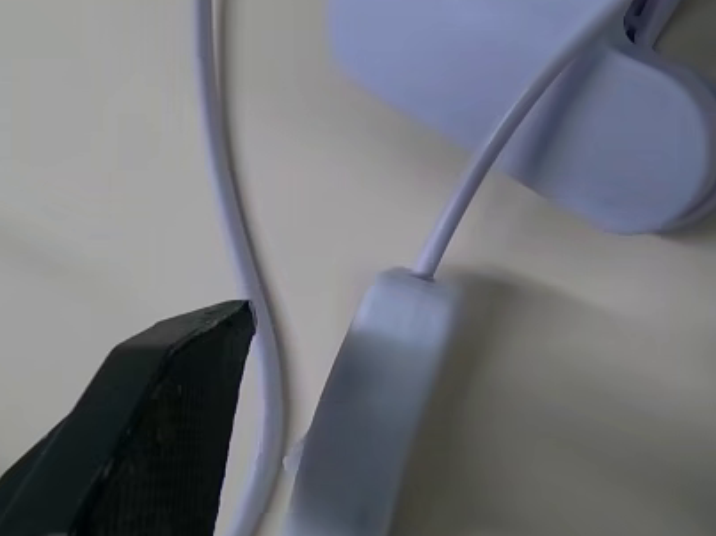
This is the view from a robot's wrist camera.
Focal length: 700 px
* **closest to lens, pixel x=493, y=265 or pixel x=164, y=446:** pixel x=164, y=446
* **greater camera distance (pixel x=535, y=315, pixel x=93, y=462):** pixel x=535, y=315
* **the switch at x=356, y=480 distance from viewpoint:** 4 inches
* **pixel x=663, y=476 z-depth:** 4 inches
